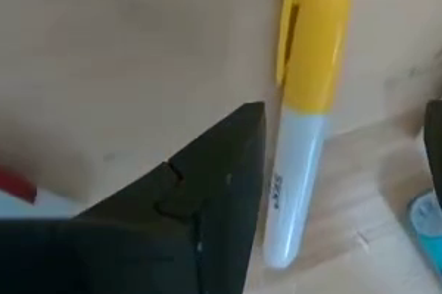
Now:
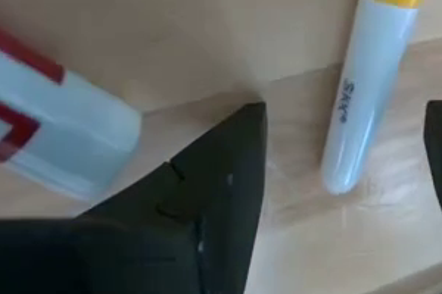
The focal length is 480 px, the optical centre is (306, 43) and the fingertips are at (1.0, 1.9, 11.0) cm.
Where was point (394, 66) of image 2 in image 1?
[318, 156]
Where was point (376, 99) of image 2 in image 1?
[303, 187]
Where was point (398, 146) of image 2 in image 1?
[331, 222]
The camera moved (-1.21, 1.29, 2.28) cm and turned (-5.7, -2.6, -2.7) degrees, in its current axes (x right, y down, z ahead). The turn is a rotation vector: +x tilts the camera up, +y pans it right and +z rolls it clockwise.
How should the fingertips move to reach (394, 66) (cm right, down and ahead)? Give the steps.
Match in image 1: (318, 156)
Lens distortion: small
With the camera's turn undone = (318, 156) rotated by (5.7, 2.6, 2.7) degrees = (335, 108)
Disparity in x = 335 - 394 = -59 px
Pixels from centre = 335 - 306 = 29 px
Depth = (focal length * move right - pixels from centre * move ahead) / disparity = (480 * (-1.21) - 29 * 2.28) / (-59) = (-580.8 - 66.12) / (-59) = -646.92 / (-59) = 11.0 cm
Right of the camera = (x - centre x) * depth / focal length = (394 - 306) * 11.0 / 480 = 2.0 cm
Down from the camera = (y - centre y) * depth / focal length = (66 - 43) * 11.0 / 480 = 0.5 cm
Offset = (right, down, depth) - fingertips = (2.0, 0.5, 11.0) - (1.0, 1.9, 11.0) = (1.0, -1.4, 0.0) cm
Between the fingers? maybe
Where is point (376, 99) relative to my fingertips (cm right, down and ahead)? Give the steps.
Match in image 1: (303, 187)
Lens distortion: small
With the camera's turn undone = (303, 187) rotated by (5.7, 2.6, 2.7) degrees = (319, 137)
Disparity in x = 319 - 376 = -57 px
Pixels from centre = 319 - 306 = 13 px
Depth = (focal length * move right - pixels from centre * move ahead) / disparity = (480 * (-1.21) - 13 * 2.28) / (-57) = (-580.8 - 29.64) / (-57) = -610.44 / (-57) = 10.7 cm
Right of the camera = (x - centre x) * depth / focal length = (376 - 306) * 10.7 / 480 = 1.6 cm
Down from the camera = (y - centre y) * depth / focal length = (99 - 43) * 10.7 / 480 = 1.2 cm
Offset = (right, down, depth) - fingertips = (1.6, 1.2, 10.7) - (1.0, 1.9, 11.0) = (0.6, -0.7, -0.3) cm
Between the fingers? yes
